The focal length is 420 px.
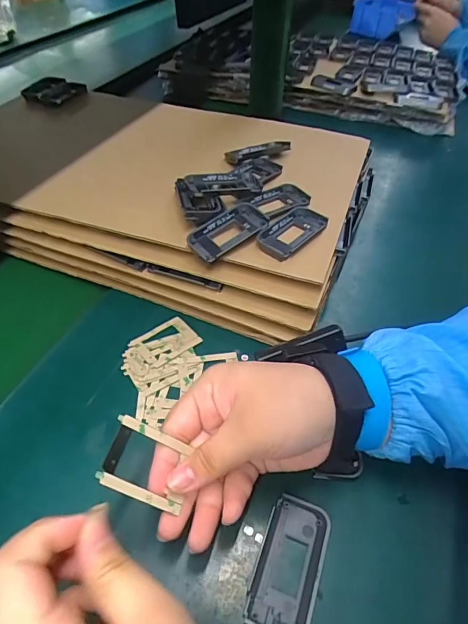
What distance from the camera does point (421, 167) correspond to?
0.621m

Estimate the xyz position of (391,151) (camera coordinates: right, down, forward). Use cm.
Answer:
(23.8, -24.4, 63.2)

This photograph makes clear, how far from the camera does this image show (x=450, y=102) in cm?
63.7

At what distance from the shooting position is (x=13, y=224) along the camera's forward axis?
0.433 m

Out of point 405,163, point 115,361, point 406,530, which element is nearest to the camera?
point 406,530

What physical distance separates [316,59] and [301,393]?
0.744 m

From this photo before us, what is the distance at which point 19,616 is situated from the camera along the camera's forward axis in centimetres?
15.1

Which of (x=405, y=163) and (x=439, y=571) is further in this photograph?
(x=405, y=163)

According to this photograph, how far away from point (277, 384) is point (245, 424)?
0.033m

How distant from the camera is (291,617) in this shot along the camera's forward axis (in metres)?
0.242

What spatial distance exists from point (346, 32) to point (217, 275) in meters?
0.763

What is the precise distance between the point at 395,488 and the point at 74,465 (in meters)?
0.229

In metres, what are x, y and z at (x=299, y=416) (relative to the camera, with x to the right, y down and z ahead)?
(0.038, 0.060, 0.238)

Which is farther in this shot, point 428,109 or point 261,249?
point 428,109

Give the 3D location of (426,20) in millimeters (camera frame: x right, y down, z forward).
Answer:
(366, -554, 791)

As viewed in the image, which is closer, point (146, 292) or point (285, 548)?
point (285, 548)

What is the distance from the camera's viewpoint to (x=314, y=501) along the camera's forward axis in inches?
11.25

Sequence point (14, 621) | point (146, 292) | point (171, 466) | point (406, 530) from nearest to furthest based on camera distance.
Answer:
point (14, 621) → point (171, 466) → point (406, 530) → point (146, 292)

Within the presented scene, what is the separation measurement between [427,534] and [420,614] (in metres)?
0.048

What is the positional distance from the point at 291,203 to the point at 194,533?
31.4 cm

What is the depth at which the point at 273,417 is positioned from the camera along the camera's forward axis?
0.235m

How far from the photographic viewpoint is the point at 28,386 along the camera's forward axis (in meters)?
0.345

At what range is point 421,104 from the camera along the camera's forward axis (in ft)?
2.067
